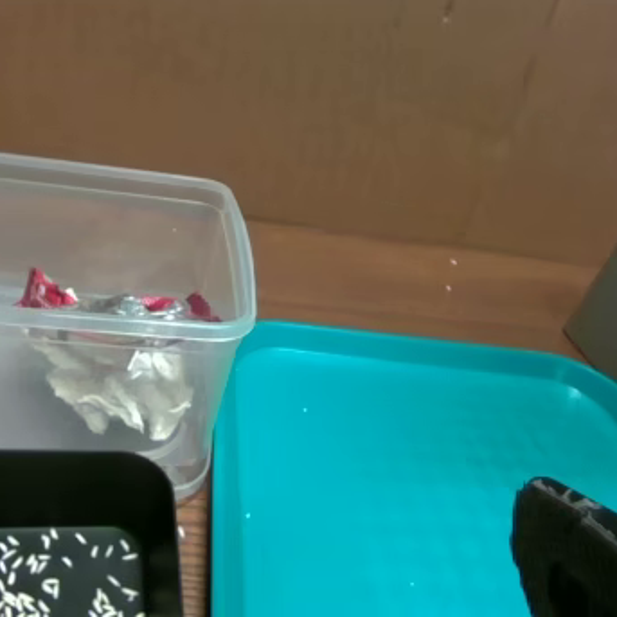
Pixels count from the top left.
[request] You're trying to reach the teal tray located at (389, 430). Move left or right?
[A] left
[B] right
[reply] B
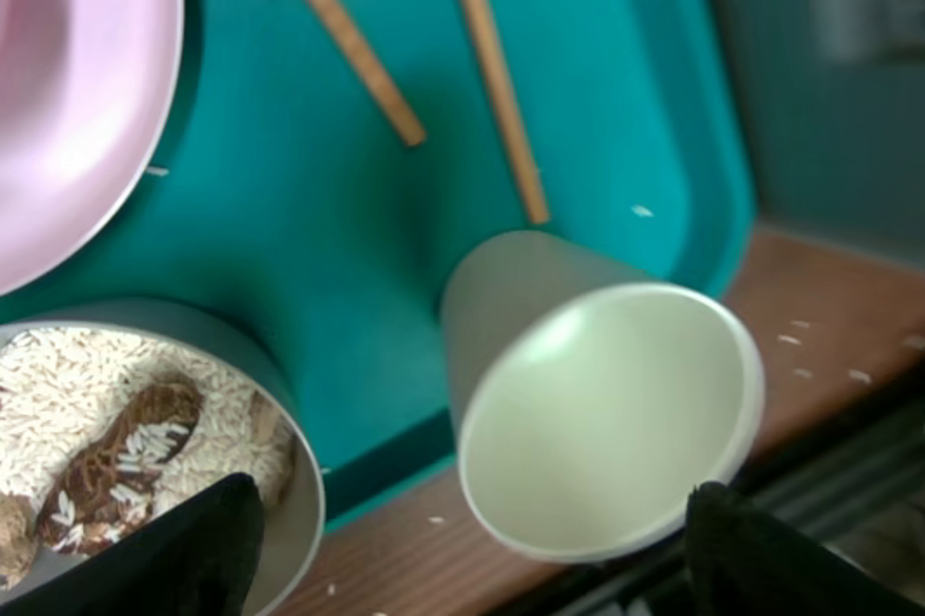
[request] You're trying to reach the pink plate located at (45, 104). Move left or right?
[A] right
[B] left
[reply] B
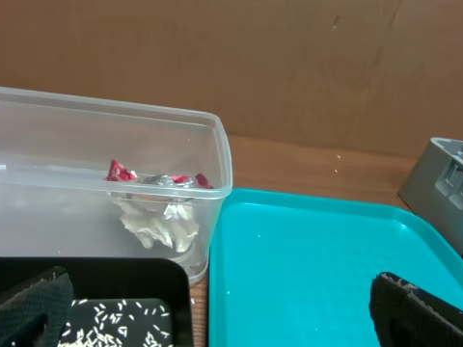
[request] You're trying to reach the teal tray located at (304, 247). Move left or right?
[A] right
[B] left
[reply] A
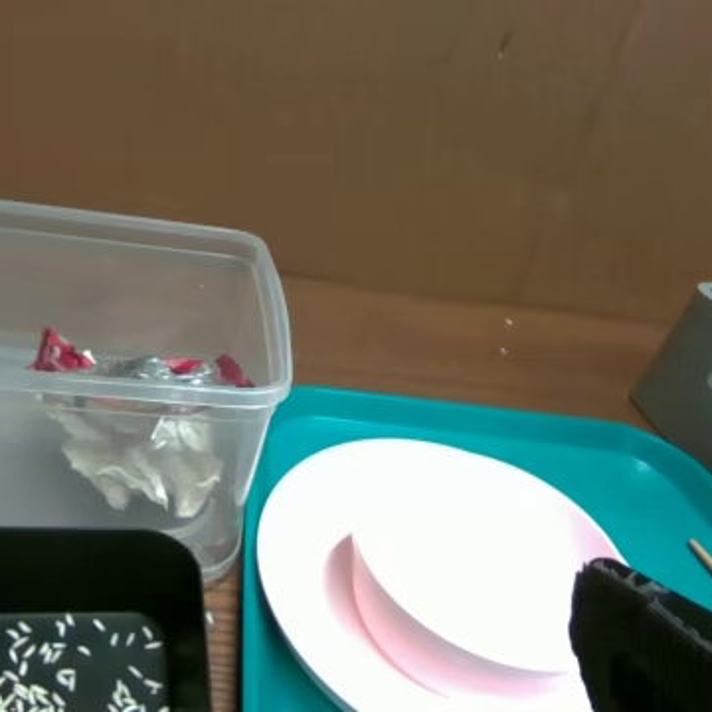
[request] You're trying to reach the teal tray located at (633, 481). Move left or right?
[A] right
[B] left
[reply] A
